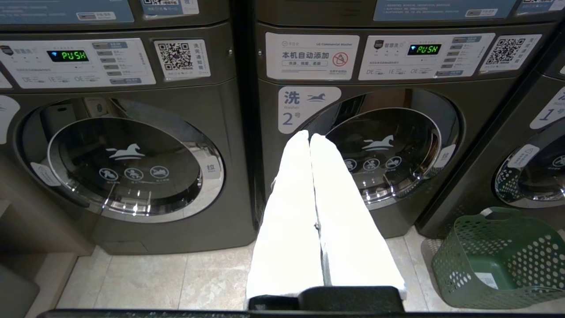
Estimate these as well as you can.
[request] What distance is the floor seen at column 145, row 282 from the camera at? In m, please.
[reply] 1.230 meters.
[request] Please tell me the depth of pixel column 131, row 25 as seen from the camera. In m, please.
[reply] 0.544 meters.
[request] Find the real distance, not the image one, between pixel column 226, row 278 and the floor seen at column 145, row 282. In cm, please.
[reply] 34.5 centimeters.
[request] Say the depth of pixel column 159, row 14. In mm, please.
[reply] 539 millimeters.
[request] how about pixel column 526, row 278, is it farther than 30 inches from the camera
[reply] Yes.
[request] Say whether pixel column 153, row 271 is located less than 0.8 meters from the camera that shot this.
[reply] No.
